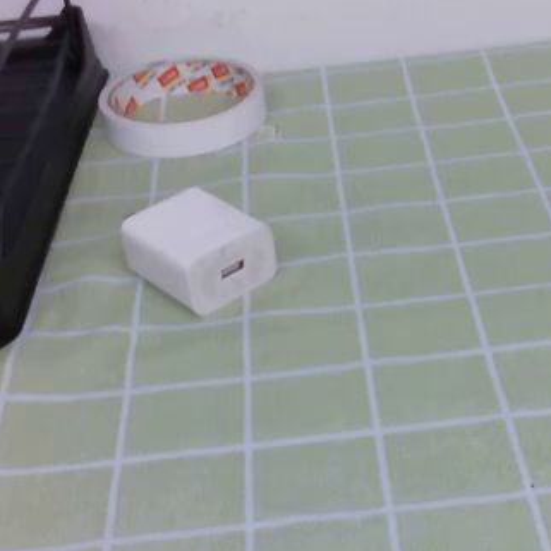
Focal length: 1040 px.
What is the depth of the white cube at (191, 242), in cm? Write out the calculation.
True span ≈ 5.8 cm
Edge pixels: (145, 211), (256, 285)
Apparent span = √((256 − 145)² + (285 − 211)²) = 133 px
Depth = focal length × true span / apparent span = 1040 × 5.8 / 133 = 45.4 cm
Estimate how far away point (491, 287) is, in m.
0.441
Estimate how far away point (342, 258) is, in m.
0.465
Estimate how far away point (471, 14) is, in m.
0.620
